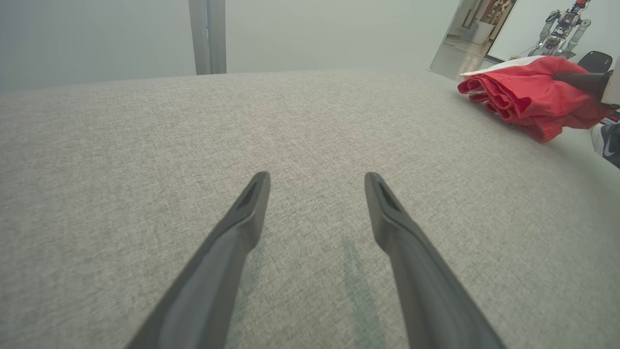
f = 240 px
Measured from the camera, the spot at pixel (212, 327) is six centimetres away.
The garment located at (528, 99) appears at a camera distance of thirty centimetres.
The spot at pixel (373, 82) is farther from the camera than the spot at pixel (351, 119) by thirteen centimetres.
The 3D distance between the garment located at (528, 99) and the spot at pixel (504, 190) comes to eighteen centimetres.
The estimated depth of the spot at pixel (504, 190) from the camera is twenty-one centimetres.
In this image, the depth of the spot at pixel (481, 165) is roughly twenty-three centimetres.
